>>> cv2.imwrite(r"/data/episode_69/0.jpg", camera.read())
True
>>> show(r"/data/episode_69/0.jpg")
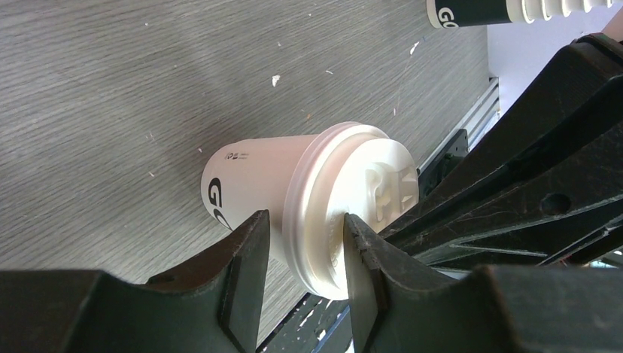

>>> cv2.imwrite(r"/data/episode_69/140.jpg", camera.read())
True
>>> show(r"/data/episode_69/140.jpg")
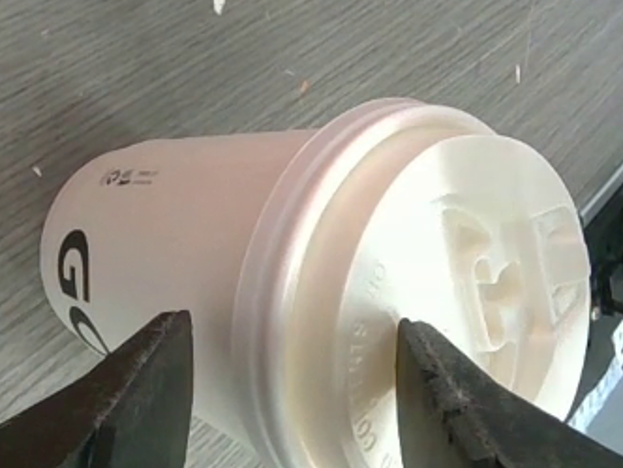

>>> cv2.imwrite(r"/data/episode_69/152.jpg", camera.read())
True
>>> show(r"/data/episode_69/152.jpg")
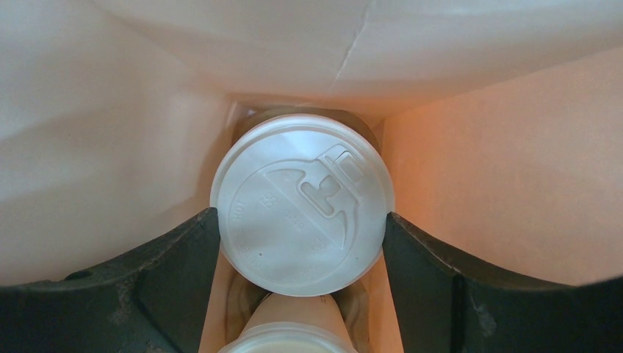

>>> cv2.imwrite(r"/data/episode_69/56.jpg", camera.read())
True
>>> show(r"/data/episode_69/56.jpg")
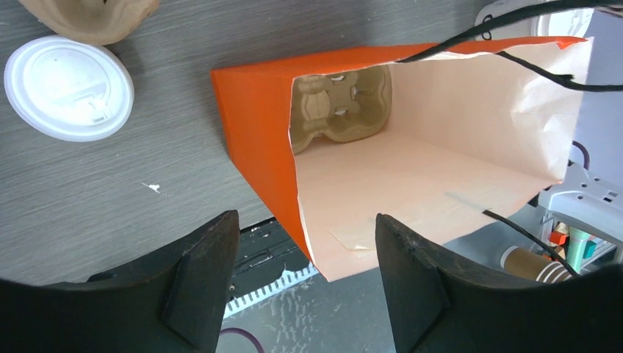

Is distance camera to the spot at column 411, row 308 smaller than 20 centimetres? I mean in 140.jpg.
yes
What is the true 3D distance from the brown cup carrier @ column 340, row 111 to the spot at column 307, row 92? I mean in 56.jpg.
5.5 centimetres
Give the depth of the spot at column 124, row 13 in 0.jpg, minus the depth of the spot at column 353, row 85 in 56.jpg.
-25.8 centimetres
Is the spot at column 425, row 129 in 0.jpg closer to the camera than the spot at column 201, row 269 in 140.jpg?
no
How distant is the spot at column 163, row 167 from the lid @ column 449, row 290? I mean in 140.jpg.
7.2 centimetres
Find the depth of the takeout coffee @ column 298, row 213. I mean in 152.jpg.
13.9 centimetres
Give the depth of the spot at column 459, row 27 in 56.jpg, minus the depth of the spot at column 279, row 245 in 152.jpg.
34.5 centimetres
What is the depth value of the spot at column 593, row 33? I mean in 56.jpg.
61.2 centimetres
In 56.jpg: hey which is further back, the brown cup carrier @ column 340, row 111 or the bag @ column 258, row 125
the brown cup carrier
